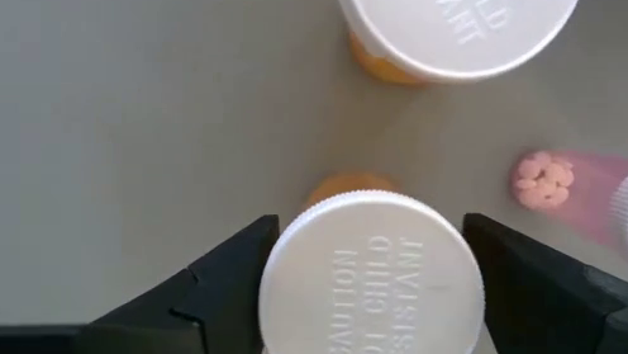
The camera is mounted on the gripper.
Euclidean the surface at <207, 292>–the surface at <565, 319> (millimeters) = 59
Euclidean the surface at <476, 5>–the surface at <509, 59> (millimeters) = 11
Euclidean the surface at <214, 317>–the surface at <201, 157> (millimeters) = 92
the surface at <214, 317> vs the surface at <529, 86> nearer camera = surface at <214, 317>
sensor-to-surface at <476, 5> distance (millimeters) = 71
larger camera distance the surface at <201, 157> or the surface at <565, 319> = surface at <201, 157>
